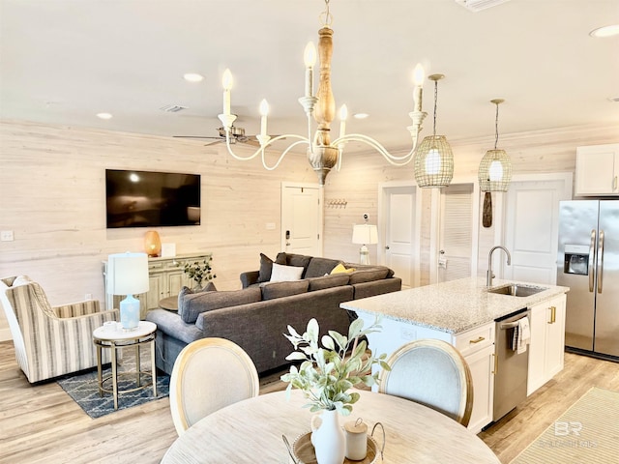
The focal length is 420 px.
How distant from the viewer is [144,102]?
164 inches

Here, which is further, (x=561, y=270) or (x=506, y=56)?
(x=561, y=270)

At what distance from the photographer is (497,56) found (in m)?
2.80

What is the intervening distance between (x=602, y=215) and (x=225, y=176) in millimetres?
5176

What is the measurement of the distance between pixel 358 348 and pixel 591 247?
422 centimetres

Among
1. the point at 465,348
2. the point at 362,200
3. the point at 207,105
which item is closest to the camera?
the point at 465,348

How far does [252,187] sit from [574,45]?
5385 millimetres

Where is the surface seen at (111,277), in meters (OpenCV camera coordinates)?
(-1.53, 0.36, 3.25)

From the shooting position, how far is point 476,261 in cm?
605

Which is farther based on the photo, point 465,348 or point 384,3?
point 465,348

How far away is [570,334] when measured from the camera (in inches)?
186

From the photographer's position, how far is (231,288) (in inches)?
280

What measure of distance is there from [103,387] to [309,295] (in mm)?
1987

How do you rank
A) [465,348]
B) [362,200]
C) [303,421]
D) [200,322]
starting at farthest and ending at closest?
1. [362,200]
2. [200,322]
3. [465,348]
4. [303,421]

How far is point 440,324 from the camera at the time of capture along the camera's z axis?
254 centimetres

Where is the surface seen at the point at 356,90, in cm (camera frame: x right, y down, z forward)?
(41, -123, 364)

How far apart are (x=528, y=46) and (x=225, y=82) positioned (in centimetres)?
202

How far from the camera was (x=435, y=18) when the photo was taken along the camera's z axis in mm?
2264

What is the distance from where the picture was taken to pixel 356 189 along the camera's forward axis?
7.78 metres

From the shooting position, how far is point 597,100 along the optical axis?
3.86 m

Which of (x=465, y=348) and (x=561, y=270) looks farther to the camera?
(x=561, y=270)

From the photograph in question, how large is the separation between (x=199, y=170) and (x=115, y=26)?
4249 millimetres

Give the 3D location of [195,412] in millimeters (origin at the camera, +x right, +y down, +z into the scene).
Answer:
(-462, 734, 1706)
